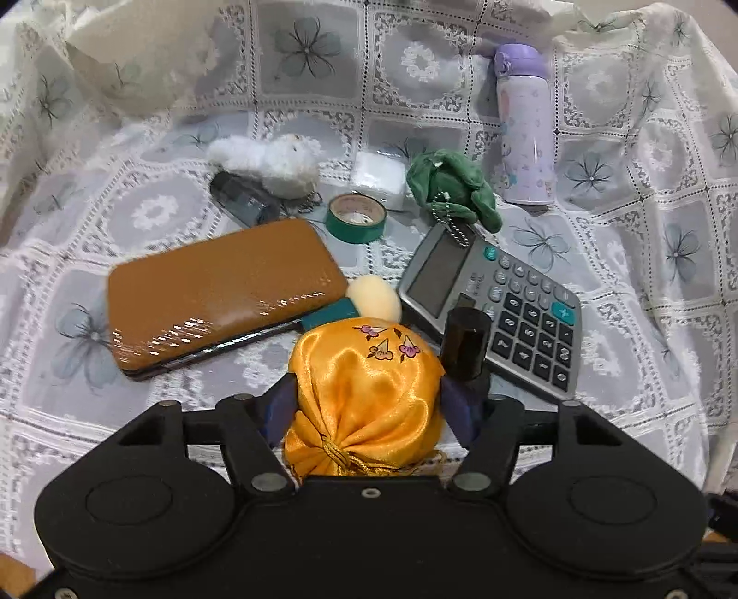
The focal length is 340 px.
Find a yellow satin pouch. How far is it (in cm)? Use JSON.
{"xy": [367, 414], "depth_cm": 12.3}
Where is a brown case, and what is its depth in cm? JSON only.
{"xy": [178, 302], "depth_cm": 17.1}
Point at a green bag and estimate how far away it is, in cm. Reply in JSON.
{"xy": [437, 173], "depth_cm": 25.8}
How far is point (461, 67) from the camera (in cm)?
30.1
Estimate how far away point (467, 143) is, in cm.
34.9
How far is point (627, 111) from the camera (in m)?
0.296
